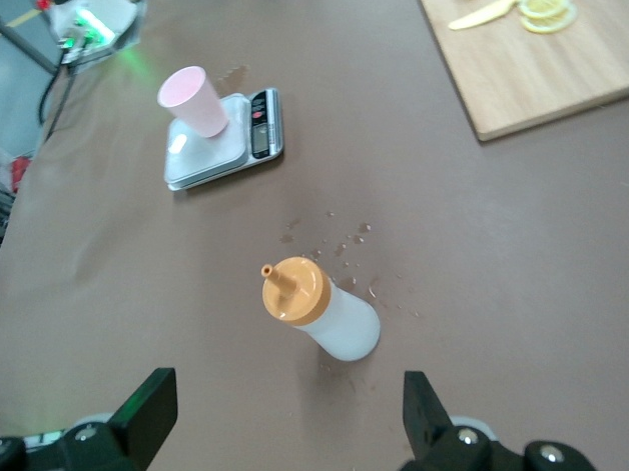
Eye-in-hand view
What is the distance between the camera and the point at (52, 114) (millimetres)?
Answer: 915 mm
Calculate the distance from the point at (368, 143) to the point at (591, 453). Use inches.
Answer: 16.3 in
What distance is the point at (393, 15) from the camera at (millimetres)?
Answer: 632 mm
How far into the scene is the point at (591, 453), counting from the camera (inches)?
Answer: 12.5 in
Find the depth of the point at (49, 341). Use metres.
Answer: 0.615 m
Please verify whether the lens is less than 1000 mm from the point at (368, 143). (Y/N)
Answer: Y
